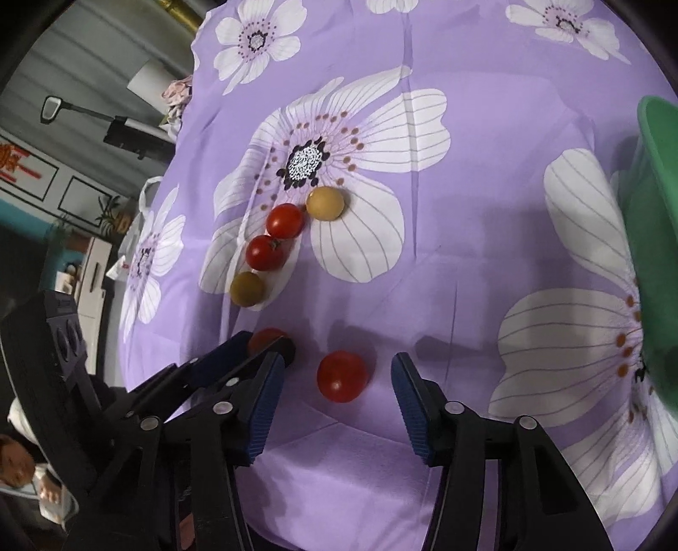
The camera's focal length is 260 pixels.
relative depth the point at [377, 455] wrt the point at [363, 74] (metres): -0.089
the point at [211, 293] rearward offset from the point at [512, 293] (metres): 0.075
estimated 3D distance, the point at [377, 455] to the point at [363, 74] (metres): 0.314
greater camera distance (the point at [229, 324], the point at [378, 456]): point at [229, 324]
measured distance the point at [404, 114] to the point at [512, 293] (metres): 0.148
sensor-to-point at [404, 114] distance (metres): 0.161
